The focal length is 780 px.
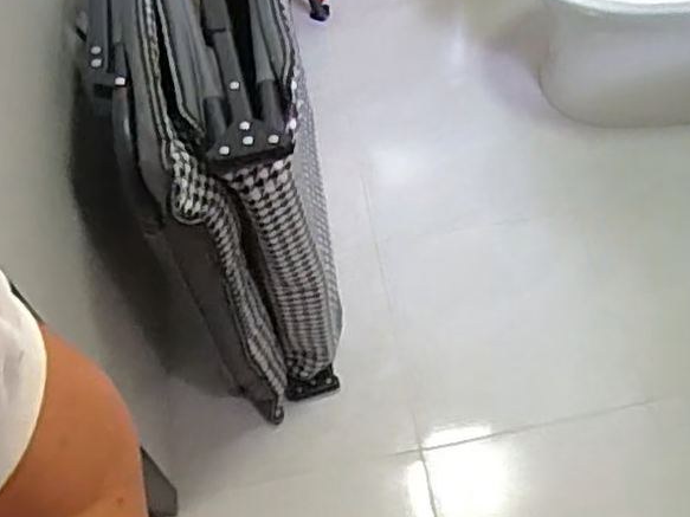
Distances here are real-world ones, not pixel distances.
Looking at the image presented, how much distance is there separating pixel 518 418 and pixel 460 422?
0.323 ft

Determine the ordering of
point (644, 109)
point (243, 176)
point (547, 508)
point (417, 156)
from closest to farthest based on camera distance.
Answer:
point (243, 176), point (547, 508), point (644, 109), point (417, 156)

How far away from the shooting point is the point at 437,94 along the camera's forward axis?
1.868 meters

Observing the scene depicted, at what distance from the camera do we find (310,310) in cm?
115.4

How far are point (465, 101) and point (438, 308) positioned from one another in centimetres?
57.6

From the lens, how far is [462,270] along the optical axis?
155.2 cm

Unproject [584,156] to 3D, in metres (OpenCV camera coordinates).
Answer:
(0.509, -0.216, 1.602)

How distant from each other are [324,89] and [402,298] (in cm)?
67.7

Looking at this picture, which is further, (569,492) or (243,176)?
(569,492)

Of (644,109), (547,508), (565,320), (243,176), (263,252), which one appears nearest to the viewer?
(243,176)

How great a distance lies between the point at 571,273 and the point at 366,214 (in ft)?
1.540

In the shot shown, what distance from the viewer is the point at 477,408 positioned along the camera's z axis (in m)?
1.360

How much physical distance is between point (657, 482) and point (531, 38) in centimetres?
92.6

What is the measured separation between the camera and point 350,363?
1459 millimetres

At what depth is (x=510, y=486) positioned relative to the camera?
4.232ft

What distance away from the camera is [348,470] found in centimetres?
133.6

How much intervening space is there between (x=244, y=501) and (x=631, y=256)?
0.816m

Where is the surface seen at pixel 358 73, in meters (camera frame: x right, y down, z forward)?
(0.036, -0.466, 1.930)

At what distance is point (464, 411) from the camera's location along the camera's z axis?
4.444 feet

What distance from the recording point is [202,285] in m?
1.002

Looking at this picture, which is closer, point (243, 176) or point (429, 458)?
point (243, 176)

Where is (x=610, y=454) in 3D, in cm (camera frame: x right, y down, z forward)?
(44.2, 32.3, 129.2)

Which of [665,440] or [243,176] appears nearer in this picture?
[243,176]
